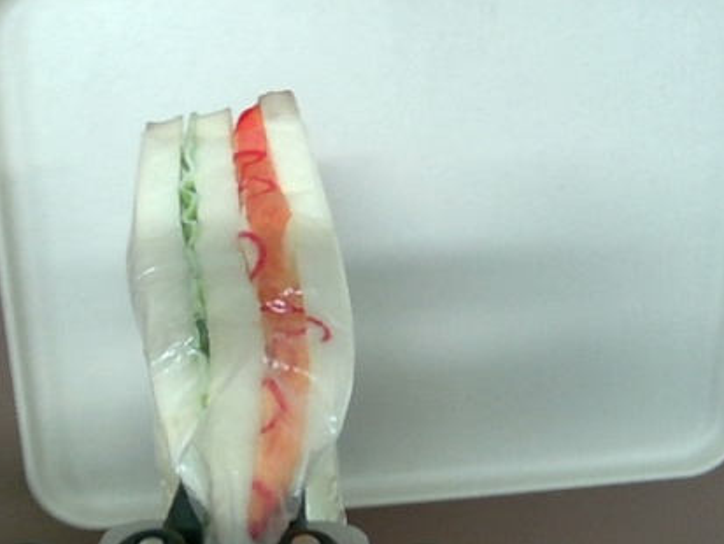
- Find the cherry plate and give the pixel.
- No cherry plate in view
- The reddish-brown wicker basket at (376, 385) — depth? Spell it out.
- Not in frame
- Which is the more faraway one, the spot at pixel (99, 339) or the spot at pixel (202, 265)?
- The spot at pixel (99, 339)
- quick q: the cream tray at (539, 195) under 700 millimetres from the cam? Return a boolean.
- True
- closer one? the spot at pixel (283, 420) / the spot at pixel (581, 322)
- The spot at pixel (283, 420)
